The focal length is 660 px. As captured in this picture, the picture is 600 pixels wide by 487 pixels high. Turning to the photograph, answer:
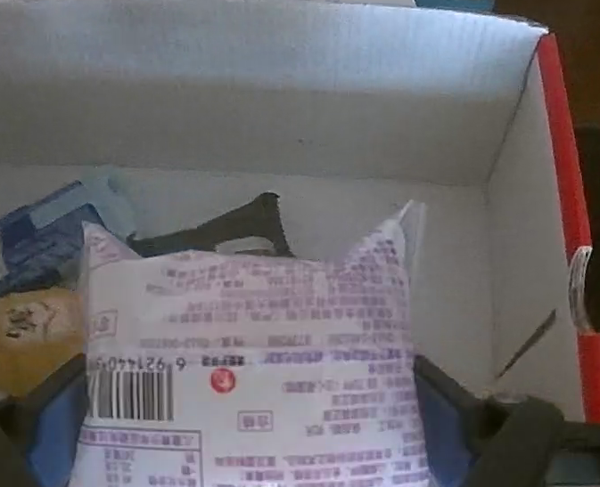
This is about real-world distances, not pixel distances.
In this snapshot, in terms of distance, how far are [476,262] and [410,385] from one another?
200mm

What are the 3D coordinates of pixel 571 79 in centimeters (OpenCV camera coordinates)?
(61.9, -36.3, 138.7)

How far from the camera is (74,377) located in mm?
110

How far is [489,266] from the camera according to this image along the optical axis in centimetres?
30.2

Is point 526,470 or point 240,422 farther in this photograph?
point 240,422

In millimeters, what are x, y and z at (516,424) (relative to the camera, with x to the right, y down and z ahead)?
(31, 26, 89)

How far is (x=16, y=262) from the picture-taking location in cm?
28.4

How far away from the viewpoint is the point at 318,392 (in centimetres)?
11.1

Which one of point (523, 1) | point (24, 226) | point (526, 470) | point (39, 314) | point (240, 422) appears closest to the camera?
point (526, 470)

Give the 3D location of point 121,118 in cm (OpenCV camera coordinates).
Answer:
(-8.1, -5.7, 29.3)

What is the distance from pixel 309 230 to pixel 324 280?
0.194 meters

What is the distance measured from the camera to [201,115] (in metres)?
0.289

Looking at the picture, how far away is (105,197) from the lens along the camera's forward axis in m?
0.304

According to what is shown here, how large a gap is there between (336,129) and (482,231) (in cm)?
8.6

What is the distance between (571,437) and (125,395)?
0.073m

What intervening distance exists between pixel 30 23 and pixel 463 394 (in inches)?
8.77

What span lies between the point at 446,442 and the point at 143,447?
5.1 centimetres

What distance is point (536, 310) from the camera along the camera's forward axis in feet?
0.743

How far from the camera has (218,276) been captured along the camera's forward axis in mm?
117

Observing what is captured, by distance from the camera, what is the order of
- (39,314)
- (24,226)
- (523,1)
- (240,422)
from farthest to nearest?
1. (523,1)
2. (24,226)
3. (39,314)
4. (240,422)

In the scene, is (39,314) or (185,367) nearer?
(185,367)

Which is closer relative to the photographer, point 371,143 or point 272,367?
point 272,367

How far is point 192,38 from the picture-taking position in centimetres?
25.0
